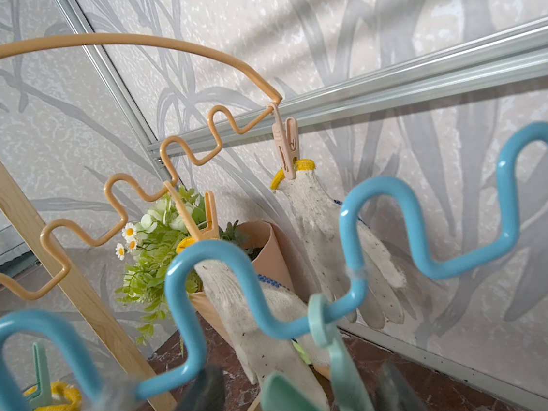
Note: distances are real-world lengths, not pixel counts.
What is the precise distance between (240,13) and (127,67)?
1.386 ft

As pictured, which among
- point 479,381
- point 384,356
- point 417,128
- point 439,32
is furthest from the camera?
point 384,356

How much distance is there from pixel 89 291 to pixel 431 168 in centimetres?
39.7

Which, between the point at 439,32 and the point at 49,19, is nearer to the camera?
the point at 439,32

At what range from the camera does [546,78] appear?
22.9cm

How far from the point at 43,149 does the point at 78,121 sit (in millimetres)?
89

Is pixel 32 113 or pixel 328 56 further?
pixel 32 113

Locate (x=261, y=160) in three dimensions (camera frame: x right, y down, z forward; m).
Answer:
(-0.020, -0.074, 0.563)

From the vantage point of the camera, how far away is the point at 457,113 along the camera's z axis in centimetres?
28.8

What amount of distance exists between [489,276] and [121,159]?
78.5 centimetres

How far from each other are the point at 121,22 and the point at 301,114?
1.543 feet

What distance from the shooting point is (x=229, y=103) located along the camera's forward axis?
21.15 inches

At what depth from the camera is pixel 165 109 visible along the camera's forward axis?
712 millimetres

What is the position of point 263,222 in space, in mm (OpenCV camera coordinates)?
(-20, 31, 664)

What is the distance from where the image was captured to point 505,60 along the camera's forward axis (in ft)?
0.70

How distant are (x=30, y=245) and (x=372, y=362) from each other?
47.6 centimetres

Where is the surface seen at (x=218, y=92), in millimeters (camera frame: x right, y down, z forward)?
(-91, -176, 544)

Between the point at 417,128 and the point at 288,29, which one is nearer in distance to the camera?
the point at 417,128

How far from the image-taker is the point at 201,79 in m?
0.56

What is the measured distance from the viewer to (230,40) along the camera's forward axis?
453 millimetres

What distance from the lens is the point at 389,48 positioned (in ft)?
0.99

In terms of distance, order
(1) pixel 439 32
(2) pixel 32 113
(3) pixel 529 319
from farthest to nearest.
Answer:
(2) pixel 32 113
(3) pixel 529 319
(1) pixel 439 32

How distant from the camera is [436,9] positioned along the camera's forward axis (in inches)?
10.04
